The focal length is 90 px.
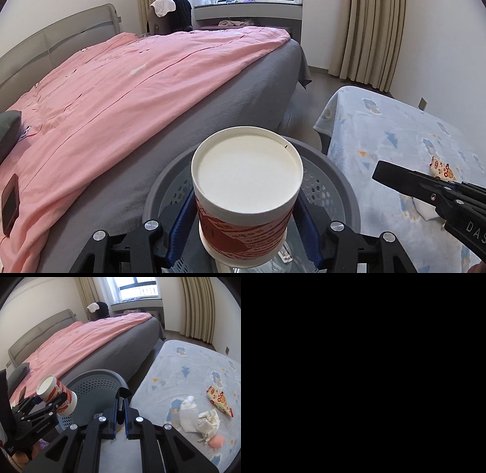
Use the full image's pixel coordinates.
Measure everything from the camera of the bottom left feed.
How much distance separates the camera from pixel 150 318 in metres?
0.819

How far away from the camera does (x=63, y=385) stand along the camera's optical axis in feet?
0.540

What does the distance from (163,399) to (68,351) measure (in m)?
0.484

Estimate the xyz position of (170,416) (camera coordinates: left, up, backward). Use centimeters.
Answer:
(-11.6, -9.0, -17.9)

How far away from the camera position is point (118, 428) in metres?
0.187

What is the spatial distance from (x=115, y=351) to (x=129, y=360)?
0.129 m

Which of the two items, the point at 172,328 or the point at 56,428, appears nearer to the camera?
the point at 56,428

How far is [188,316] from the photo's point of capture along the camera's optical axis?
1011 millimetres

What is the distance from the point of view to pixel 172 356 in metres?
0.330

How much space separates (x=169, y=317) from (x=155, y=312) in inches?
13.52

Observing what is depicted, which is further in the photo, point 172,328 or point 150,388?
point 172,328

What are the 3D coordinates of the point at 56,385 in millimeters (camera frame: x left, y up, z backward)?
(120, -15, -143)

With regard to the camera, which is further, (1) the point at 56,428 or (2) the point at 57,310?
(2) the point at 57,310

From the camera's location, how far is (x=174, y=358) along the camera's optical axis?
0.317 m

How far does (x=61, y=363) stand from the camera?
0.367m

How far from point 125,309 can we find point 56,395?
2578mm

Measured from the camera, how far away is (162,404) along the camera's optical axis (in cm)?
20.8

